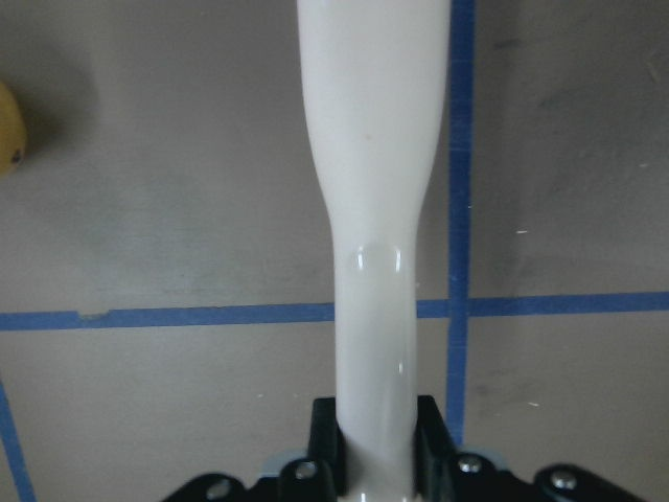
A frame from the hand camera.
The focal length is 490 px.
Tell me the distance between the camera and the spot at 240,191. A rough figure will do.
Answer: Around 222 millimetres.
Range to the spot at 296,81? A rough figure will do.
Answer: Around 207 millimetres.
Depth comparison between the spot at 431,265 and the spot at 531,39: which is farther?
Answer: The spot at 431,265.
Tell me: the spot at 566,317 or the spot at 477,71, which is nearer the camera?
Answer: The spot at 477,71.
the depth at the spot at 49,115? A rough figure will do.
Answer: Around 214 millimetres.
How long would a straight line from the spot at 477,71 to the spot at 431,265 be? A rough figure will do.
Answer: Around 88 millimetres.
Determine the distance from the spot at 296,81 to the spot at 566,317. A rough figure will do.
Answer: Around 170 millimetres.
